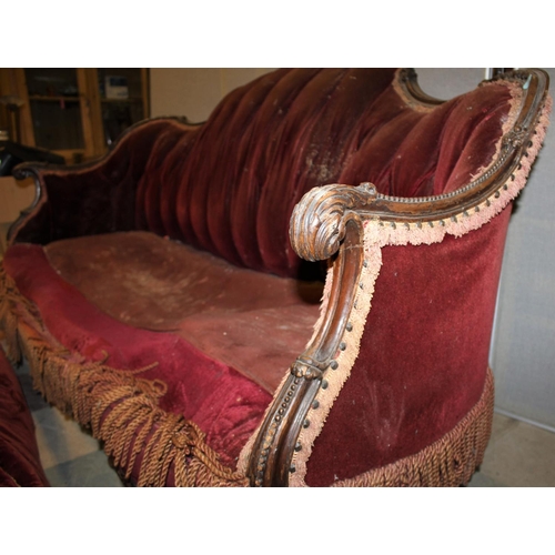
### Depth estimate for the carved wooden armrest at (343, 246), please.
Close to 141 cm.

